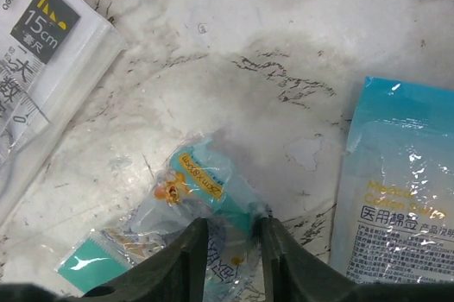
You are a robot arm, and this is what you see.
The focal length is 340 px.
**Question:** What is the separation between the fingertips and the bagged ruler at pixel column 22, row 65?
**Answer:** 4.5 inches

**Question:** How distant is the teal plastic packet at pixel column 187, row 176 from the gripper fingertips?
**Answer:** 1.2 inches

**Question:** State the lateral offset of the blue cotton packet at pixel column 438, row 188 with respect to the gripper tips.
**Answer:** right: 3.2 inches

